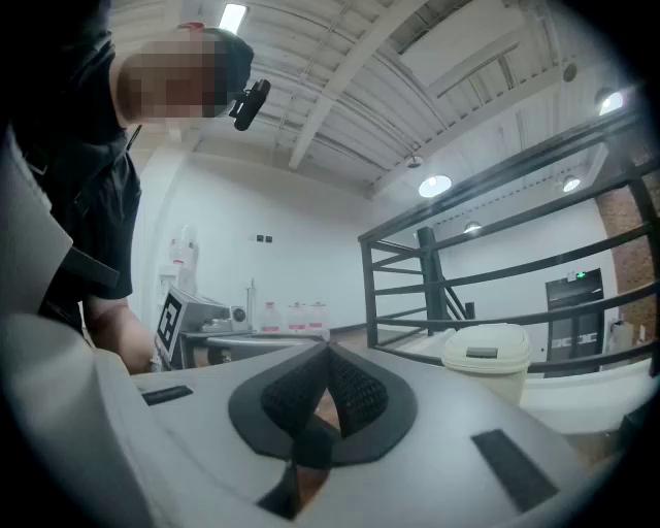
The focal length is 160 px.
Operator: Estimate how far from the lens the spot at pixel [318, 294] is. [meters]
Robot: approximately 2.49 m
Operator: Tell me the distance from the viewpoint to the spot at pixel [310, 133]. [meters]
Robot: approximately 2.00 m
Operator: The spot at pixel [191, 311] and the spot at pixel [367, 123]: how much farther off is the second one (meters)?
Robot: approximately 1.93 m
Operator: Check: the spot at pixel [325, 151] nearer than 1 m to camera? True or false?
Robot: false
